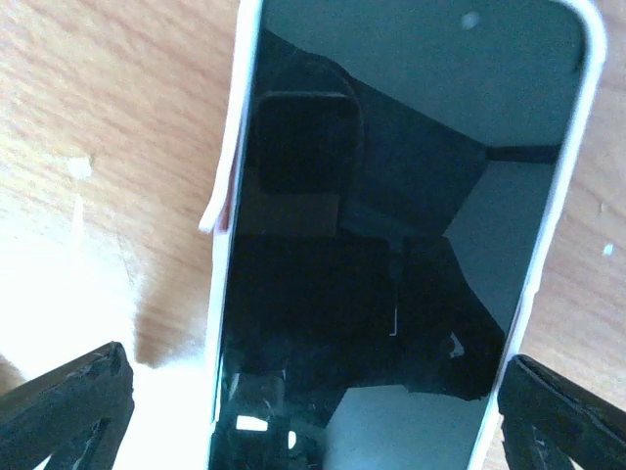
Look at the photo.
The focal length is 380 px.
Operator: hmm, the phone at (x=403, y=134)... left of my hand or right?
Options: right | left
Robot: right
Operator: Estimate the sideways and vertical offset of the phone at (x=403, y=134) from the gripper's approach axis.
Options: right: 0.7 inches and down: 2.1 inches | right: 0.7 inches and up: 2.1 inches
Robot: right: 0.7 inches and up: 2.1 inches
